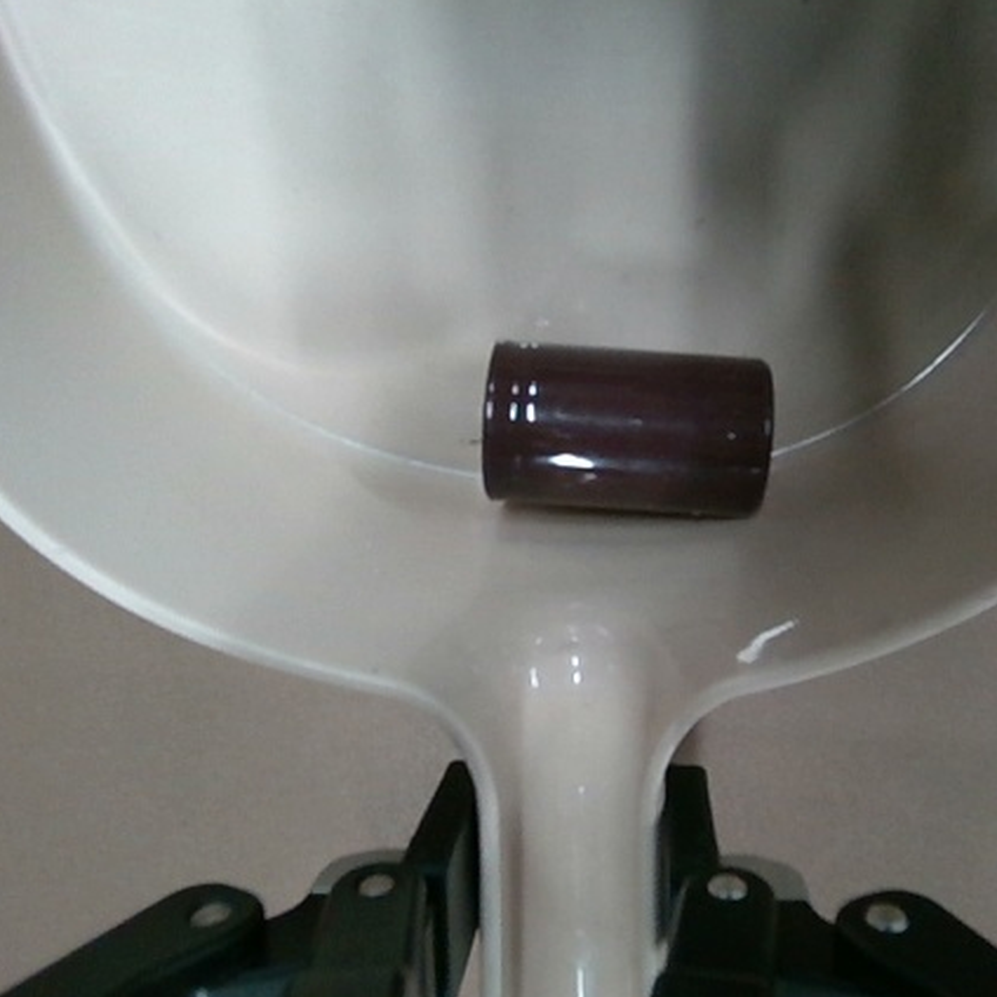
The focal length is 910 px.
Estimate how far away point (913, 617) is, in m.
0.142
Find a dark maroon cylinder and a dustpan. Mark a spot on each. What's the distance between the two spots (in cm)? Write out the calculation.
Dark maroon cylinder: pixel (631, 431), depth ≈ 16.1 cm
Dustpan: pixel (224, 285), depth ≈ 17.4 cm
Offset across the image ≈ 8.3 cm
Depth offset = 17.4 - 16.1 = 1.3 cm
Distance = sqrt(offset across the image^2 + depth offset^2) = sqrt(8.3^2 + 1.3^2) = 8.4 cm
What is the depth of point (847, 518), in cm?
16.5
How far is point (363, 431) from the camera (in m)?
0.182
